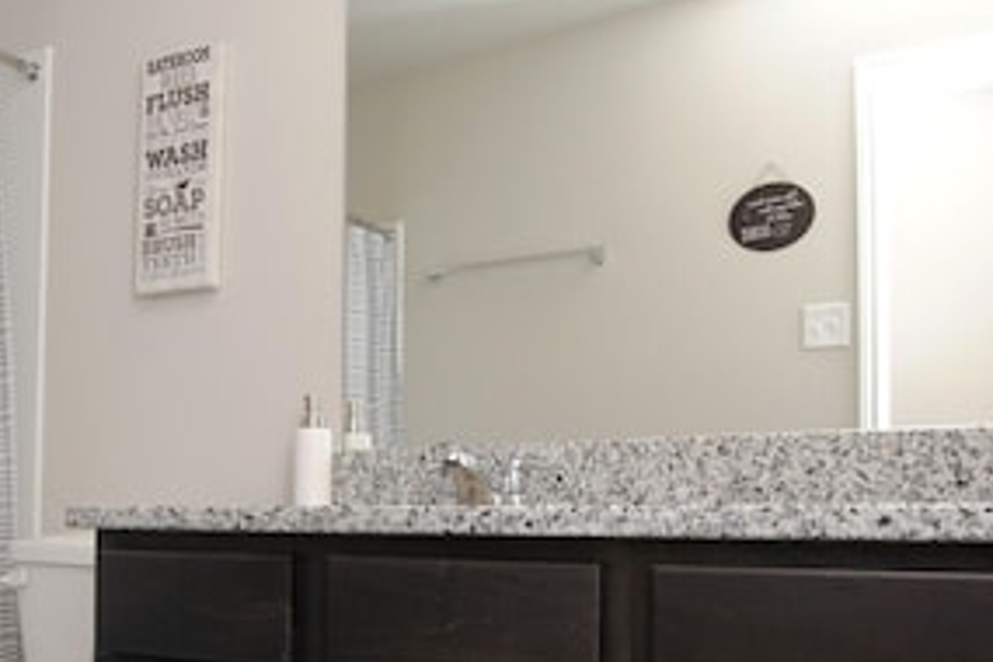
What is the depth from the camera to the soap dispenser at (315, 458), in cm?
177.3
